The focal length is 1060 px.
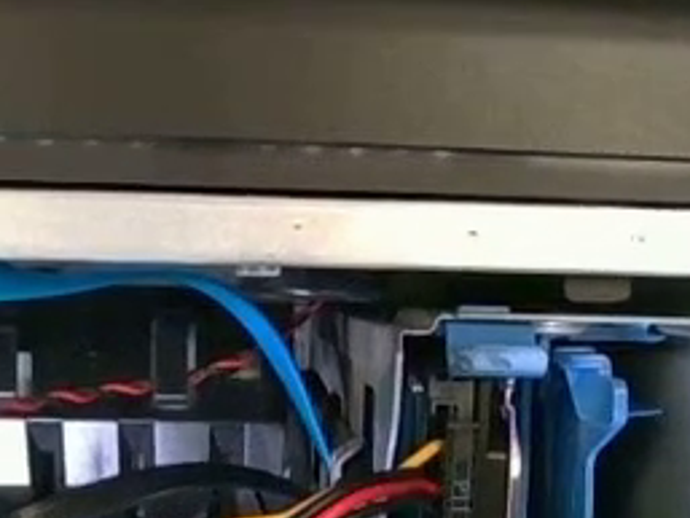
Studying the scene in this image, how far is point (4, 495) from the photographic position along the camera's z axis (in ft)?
0.775

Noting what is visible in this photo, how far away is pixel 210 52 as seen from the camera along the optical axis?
0.167 metres

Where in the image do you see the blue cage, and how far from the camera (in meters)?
(562,484), 0.229 meters

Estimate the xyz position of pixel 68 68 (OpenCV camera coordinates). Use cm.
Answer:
(-4.2, -2.9, 16.4)

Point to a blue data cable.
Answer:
(275, 352)

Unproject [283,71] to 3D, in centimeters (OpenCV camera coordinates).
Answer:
(-1.0, -2.8, 16.8)

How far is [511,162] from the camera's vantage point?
0.175 m

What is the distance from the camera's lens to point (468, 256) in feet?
0.571

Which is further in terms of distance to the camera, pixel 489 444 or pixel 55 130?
pixel 489 444

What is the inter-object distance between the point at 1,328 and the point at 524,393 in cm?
11.3

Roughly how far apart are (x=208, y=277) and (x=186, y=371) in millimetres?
29

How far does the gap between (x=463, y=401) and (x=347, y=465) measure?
0.038m

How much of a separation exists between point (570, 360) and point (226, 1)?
0.095m

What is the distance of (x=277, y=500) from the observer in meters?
0.236

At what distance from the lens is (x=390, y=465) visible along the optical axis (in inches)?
7.51

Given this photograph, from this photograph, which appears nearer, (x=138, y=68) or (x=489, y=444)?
(x=138, y=68)

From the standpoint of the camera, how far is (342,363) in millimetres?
250

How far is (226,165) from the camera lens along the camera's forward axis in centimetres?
16.8

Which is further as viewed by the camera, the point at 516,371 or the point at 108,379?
the point at 108,379
